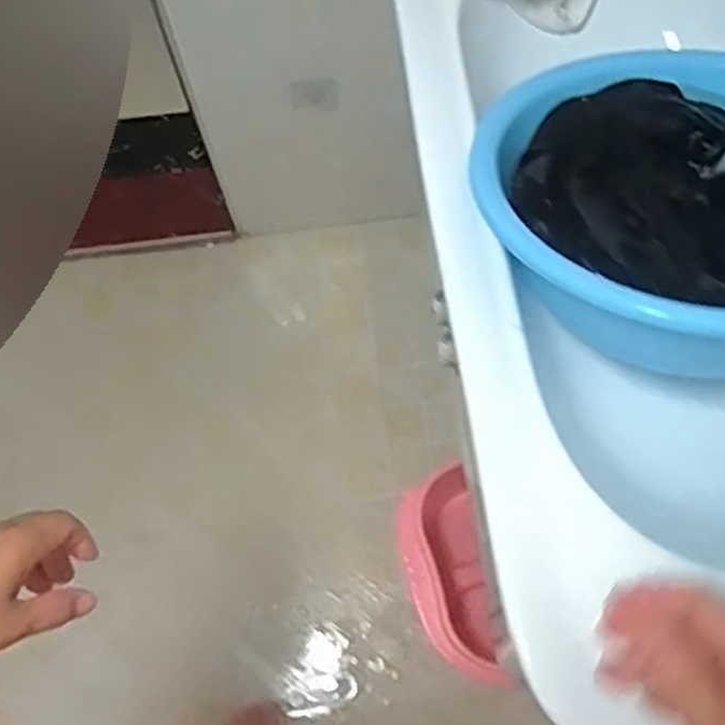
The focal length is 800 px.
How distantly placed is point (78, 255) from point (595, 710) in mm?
1242

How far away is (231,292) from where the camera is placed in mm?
1470

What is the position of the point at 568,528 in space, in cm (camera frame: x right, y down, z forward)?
(13.3, 10.6, 51.9)

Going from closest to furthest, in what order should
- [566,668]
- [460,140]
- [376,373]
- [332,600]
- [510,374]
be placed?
[566,668]
[510,374]
[460,140]
[332,600]
[376,373]

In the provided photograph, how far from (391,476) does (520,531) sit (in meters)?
0.825

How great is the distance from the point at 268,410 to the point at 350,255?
12.64 inches

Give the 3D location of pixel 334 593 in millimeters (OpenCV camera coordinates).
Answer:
(-42, 358, 1289)

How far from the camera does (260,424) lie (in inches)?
55.58

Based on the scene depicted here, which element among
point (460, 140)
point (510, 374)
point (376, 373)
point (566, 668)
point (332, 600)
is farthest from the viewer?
point (376, 373)

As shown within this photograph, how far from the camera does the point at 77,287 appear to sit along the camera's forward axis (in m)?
1.410

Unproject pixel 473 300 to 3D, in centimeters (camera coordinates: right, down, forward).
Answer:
(8.1, -4.6, 57.7)

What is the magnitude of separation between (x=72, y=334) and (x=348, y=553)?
596 mm

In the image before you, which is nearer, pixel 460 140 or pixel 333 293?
pixel 460 140

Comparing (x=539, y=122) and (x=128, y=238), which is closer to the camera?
(x=539, y=122)

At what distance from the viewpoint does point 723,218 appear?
0.642 metres

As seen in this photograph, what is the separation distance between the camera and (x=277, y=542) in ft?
4.337

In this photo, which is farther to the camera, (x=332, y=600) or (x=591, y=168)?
(x=332, y=600)

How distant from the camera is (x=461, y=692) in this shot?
1.185 meters

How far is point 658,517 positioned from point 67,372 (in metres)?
1.079

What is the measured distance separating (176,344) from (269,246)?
0.243 metres

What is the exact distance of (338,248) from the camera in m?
1.484

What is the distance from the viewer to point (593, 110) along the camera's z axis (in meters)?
0.663

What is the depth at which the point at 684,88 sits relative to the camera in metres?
0.669
